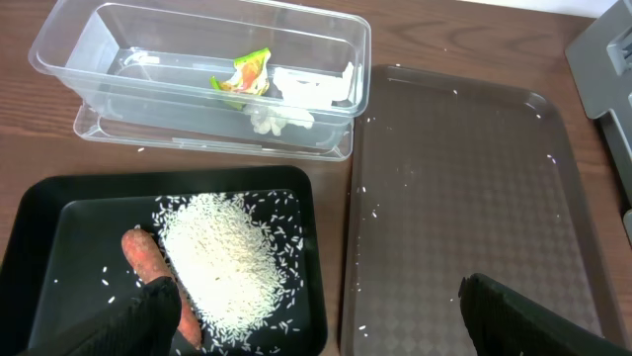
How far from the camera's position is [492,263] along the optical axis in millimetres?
362

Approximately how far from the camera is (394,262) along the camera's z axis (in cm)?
35.0

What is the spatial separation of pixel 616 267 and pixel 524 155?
0.545 ft

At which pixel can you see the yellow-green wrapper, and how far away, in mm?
[247, 74], 412 mm

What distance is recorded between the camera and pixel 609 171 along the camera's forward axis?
44.3 centimetres

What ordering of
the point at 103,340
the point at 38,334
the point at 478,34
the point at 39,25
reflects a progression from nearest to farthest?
the point at 103,340
the point at 38,334
the point at 39,25
the point at 478,34

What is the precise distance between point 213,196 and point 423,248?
0.242 m

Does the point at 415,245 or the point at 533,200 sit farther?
the point at 533,200

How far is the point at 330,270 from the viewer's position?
34.0 centimetres

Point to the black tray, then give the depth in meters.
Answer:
(39, 227), 0.307 meters

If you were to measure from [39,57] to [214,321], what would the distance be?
29.5 centimetres

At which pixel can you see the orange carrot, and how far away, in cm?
(148, 262), 29.7 cm

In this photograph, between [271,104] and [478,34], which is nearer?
[271,104]

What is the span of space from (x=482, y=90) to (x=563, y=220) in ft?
0.685

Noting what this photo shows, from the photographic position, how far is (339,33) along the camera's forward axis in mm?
374

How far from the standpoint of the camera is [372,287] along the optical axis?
33.6cm

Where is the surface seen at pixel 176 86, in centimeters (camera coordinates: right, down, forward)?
(-13.2, -8.5, 29.7)

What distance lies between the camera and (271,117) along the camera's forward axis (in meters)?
0.338

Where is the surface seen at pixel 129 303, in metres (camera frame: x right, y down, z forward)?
(-0.043, 0.029, 0.073)

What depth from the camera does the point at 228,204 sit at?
356 mm
